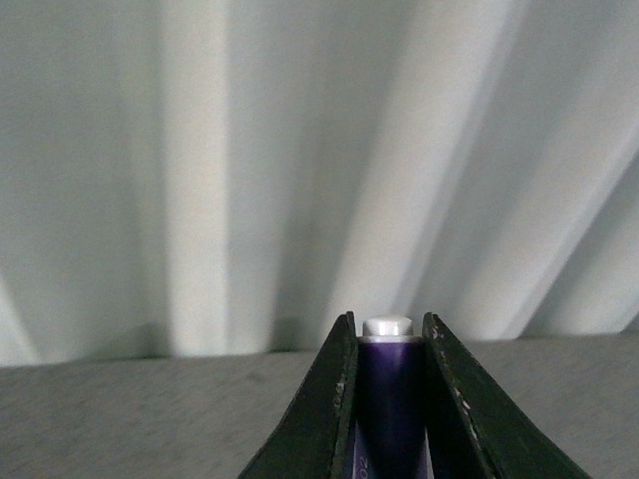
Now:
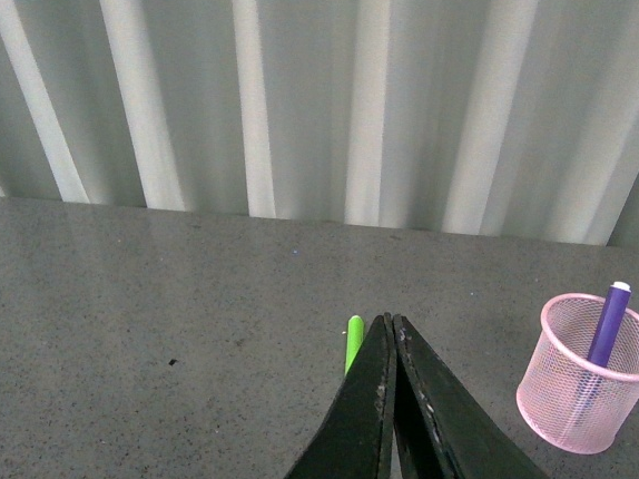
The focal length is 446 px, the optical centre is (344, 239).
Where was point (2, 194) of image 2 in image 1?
out of view
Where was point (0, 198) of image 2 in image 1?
out of view
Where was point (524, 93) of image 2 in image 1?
[454, 170]
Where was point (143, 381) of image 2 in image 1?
out of view
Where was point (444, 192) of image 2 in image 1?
[326, 292]
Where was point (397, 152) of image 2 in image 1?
[253, 256]
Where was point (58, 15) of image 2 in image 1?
out of view
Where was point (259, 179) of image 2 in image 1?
out of view
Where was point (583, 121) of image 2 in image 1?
[517, 198]
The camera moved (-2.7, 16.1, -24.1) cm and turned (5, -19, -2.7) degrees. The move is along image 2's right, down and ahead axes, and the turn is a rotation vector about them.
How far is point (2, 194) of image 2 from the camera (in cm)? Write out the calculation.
In image 1: out of view, so can't triangulate
Depth by eye ≈ 69.1 cm
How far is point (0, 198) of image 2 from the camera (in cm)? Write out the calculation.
In image 1: out of view, so can't triangulate
Depth by eye ≈ 67.8 cm
